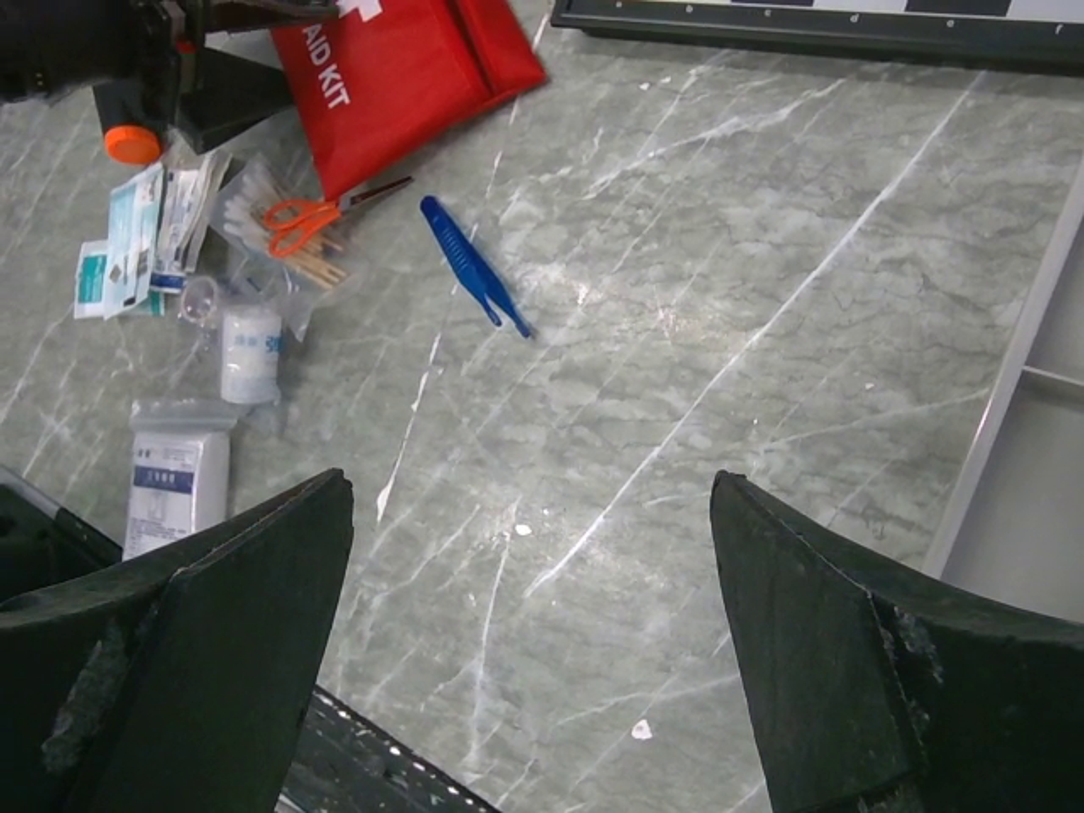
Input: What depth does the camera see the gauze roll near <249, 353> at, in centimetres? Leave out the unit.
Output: 37.6
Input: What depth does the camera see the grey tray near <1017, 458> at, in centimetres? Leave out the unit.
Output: 24.9
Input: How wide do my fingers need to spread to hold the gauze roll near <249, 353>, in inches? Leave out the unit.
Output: 1.3
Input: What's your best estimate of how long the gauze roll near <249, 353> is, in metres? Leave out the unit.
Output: 0.061
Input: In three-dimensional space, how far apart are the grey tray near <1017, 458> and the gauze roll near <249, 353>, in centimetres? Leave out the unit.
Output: 37.3
